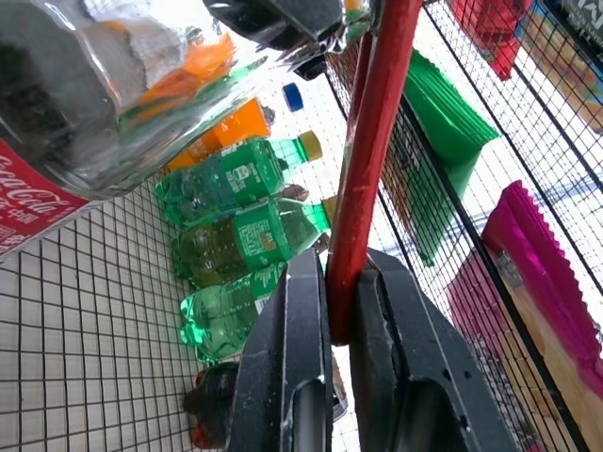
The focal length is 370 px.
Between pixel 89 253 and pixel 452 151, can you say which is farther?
pixel 89 253

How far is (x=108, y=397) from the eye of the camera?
0.706 feet

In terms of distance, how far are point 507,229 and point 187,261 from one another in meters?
0.27

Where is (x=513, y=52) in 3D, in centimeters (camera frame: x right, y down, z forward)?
(22.9, -18.3, 39.1)

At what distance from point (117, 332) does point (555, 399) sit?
0.785 ft

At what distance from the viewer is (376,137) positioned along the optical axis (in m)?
0.07

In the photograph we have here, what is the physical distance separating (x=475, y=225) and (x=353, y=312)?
11.8cm

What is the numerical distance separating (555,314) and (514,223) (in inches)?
1.45

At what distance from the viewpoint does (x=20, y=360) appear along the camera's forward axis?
17.1 centimetres

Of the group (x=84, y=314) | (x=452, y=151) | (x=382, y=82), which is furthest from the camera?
(x=84, y=314)

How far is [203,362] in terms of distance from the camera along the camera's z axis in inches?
13.15

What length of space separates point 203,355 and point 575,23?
1.243ft

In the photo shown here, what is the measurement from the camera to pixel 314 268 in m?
0.08

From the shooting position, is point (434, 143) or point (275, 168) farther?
point (275, 168)

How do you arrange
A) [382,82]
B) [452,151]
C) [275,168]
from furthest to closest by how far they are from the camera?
1. [275,168]
2. [452,151]
3. [382,82]

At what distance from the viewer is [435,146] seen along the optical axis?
18.4 cm

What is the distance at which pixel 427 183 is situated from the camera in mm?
213

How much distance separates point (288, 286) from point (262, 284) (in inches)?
9.42

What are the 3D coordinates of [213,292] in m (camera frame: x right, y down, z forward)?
(-0.074, 0.060, 0.328)

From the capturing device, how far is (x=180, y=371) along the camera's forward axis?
0.987ft

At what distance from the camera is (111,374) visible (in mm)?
224

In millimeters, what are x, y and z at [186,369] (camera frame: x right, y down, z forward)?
(-94, 122, 312)

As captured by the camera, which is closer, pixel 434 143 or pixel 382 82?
pixel 382 82
